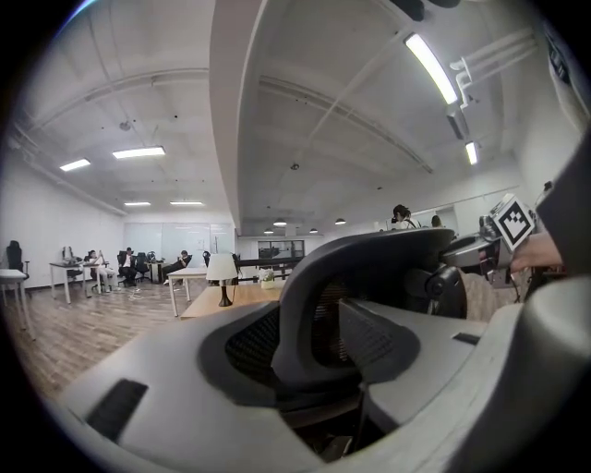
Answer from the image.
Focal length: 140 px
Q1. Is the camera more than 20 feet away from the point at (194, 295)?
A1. no

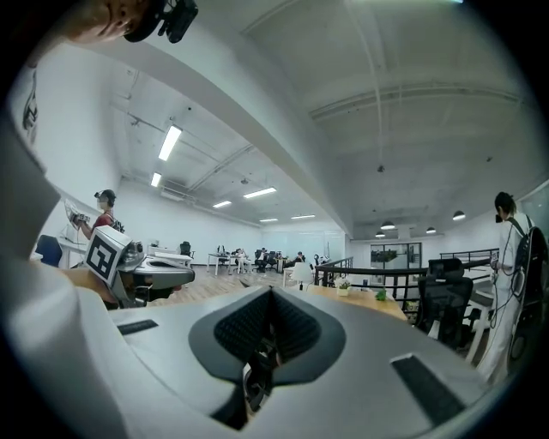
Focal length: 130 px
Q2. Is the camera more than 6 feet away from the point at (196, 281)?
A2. yes

